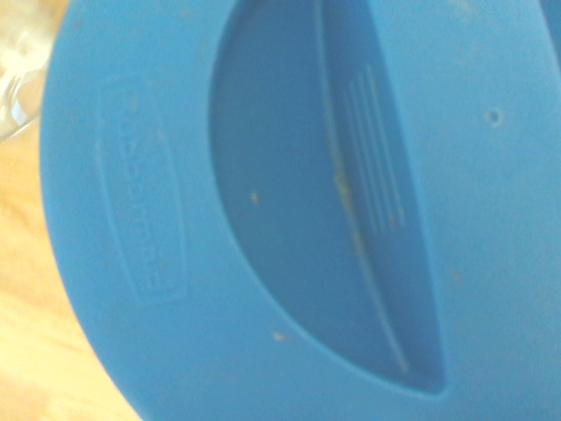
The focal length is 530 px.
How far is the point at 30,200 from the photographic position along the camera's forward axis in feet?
1.379

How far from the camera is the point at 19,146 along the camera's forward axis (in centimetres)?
41.8

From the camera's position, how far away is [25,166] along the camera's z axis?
41.9 cm

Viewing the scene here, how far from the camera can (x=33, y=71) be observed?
41.5 centimetres

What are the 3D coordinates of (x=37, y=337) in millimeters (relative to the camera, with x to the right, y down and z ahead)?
(-193, 104, 424)

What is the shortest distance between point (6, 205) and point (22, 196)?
0.013 meters

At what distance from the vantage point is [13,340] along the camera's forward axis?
42.2 cm

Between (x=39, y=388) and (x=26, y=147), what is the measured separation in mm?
191

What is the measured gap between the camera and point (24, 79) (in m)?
0.414

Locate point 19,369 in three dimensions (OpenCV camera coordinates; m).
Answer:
(-0.207, 0.130, 0.424)

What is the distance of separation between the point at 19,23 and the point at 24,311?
222 mm

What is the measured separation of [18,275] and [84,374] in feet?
0.308

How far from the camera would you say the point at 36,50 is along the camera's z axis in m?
0.413

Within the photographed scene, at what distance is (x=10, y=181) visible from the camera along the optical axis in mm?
418

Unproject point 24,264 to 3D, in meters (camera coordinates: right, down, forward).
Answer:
(-0.201, 0.046, 0.421)

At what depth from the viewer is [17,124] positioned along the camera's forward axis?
1.363 feet
